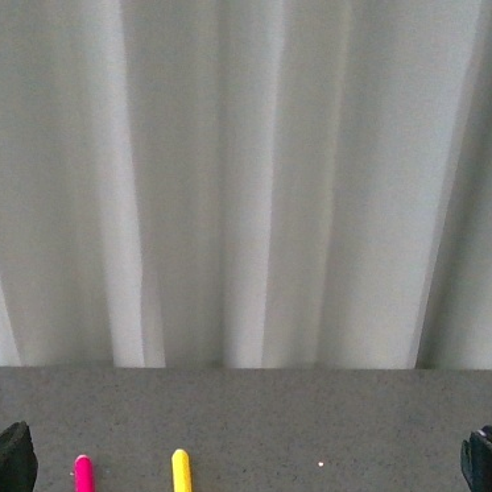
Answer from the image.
The Euclidean distance from the gripper fingertips to the pink pen is 40.2 cm.
